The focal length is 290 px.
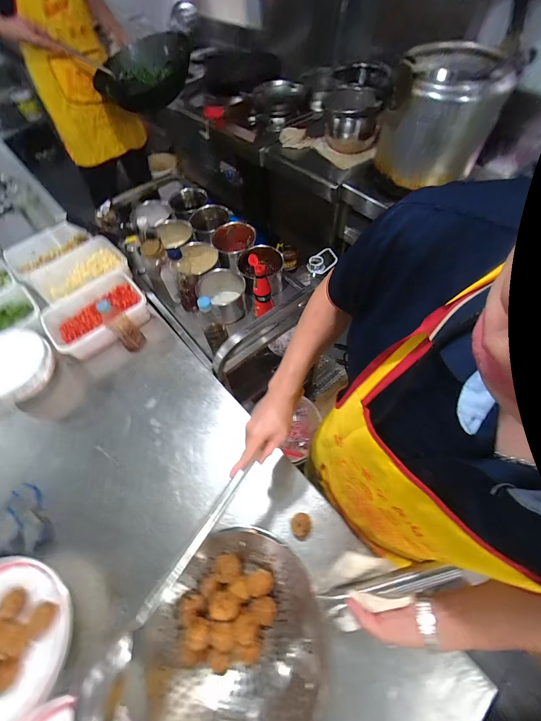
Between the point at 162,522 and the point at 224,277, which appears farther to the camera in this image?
the point at 224,277

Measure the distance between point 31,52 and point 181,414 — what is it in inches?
62.59

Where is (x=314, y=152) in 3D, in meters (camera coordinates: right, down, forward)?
(0.199, -0.939, 1.330)

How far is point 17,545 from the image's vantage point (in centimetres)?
60.0

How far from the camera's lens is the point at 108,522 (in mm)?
646

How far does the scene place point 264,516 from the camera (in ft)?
2.05

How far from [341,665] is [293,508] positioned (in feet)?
0.84

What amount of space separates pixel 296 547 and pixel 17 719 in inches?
19.71

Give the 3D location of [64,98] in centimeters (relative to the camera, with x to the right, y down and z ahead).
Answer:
(-93.5, -118.9, 134.0)

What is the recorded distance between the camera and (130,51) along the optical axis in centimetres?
128.9

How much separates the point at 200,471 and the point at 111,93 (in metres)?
1.70

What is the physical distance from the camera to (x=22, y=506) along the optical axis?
652 millimetres

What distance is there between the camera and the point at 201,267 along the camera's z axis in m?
1.03

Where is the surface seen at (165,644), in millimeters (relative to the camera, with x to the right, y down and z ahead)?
(-178, 483, 500)

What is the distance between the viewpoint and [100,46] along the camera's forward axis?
4.218ft

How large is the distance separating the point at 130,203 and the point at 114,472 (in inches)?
38.54

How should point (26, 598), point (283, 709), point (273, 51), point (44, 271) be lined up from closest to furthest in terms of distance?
point (283, 709)
point (26, 598)
point (44, 271)
point (273, 51)

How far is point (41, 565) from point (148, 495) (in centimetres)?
20.8

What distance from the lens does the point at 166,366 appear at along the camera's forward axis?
827mm

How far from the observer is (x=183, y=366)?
0.82 m

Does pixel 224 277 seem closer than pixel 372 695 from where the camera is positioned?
No

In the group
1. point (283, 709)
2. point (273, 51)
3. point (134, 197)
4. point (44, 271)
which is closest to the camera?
point (283, 709)
